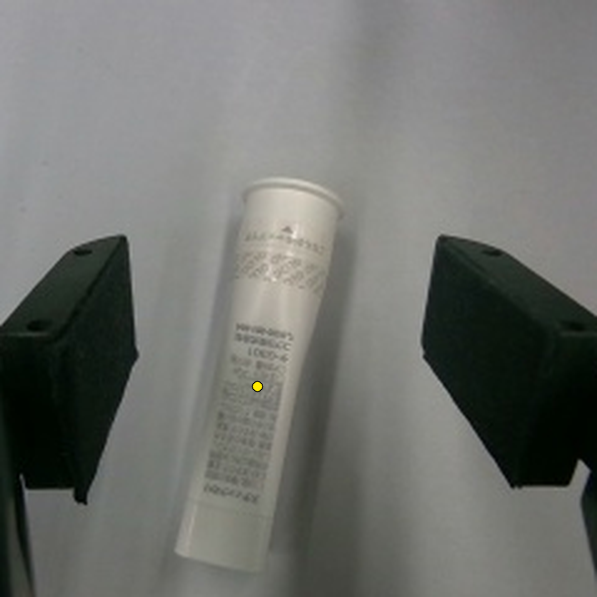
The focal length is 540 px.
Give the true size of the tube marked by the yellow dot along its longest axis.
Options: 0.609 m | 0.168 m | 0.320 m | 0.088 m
0.088 m
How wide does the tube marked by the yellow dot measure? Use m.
0.019 m
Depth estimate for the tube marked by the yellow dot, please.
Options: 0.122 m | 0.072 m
0.122 m
